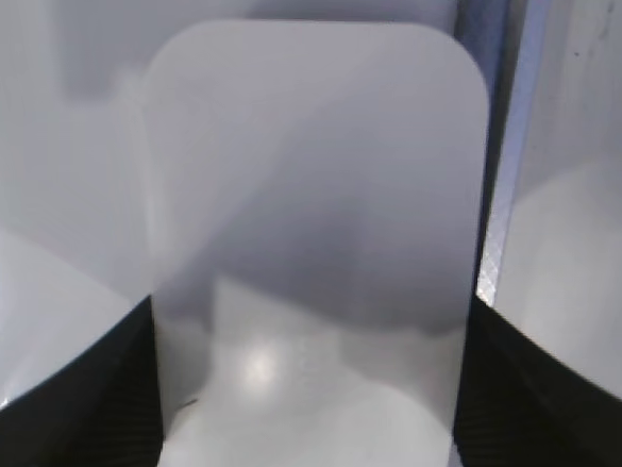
(1) How far does the camera sit from point (46, 314), in cm? Just the number.
Solution: 15.4
(2) How far away from the viewer does point (290, 363) sit, in cm? Just the number.
Solution: 10.5
(3) What's the depth to the white eraser at pixel (311, 188), in cm? Just the number.
Solution: 9.5
